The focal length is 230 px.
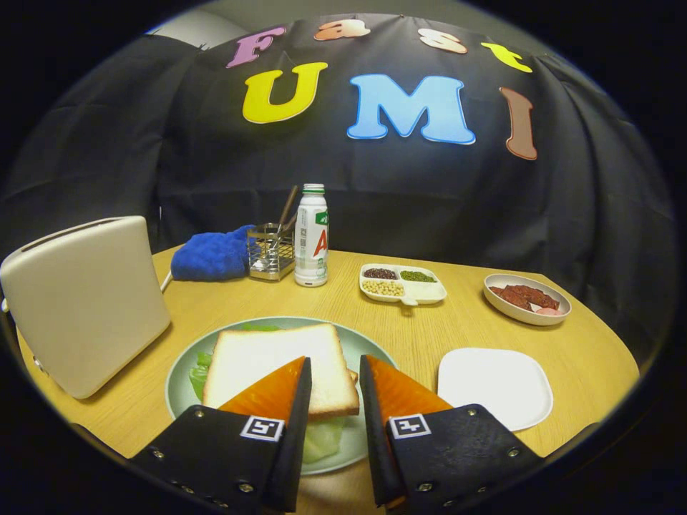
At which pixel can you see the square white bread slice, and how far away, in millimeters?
(263,357), 149 millimeters

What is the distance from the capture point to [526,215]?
1.767ft

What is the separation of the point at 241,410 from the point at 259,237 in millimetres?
387

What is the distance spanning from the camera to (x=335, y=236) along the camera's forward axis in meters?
0.670

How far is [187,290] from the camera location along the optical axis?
14.24 inches

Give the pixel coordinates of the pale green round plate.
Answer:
(181, 389)

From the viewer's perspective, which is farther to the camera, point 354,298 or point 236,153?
point 236,153

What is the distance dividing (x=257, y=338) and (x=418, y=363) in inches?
7.14

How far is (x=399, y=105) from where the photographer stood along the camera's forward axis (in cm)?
51.5

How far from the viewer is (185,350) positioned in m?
0.171

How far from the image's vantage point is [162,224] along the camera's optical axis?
82.4cm

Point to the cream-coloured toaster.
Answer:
[84,304]

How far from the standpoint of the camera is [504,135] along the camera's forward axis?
0.466 meters

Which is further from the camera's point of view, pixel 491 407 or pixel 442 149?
pixel 442 149

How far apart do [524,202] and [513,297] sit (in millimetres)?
375

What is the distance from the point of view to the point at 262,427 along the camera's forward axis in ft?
0.191

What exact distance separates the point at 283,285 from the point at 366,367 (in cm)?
33.1

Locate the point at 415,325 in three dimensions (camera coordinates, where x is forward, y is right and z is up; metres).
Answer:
(0.315, 0.105, -0.112)

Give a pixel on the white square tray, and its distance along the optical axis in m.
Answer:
(494, 386), 0.172 m

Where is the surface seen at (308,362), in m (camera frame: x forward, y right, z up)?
(0.139, -0.023, -0.079)

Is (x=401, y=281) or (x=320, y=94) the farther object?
(x=320, y=94)
